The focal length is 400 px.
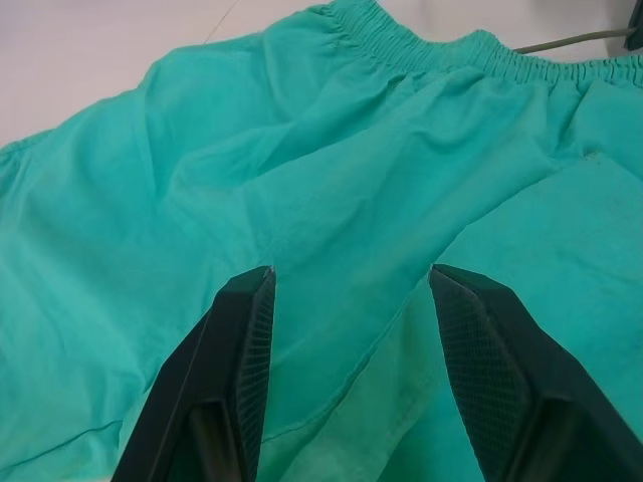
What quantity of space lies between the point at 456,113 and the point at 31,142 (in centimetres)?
28.1

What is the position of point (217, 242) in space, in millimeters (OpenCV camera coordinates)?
(-50, 0, 190)

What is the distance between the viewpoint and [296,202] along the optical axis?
189 mm

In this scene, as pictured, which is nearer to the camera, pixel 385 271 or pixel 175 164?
pixel 385 271

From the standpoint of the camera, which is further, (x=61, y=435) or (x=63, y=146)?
(x=63, y=146)

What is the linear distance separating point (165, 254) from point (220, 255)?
0.032 m

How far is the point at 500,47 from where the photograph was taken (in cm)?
21.4

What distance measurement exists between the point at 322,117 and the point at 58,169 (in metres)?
0.164

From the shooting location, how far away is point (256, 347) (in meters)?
0.076

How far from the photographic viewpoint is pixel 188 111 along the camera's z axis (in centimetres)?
25.8

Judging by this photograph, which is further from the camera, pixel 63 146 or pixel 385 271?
pixel 63 146

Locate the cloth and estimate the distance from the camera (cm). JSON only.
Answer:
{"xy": [353, 202], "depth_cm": 18.3}

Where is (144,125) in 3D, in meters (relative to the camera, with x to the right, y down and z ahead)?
(-0.115, -0.076, 0.254)

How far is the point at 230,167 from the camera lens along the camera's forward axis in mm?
219

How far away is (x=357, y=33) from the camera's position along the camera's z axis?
0.886 feet

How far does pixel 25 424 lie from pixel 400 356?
6.45 inches

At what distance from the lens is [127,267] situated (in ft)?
0.637

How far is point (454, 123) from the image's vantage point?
0.190 metres
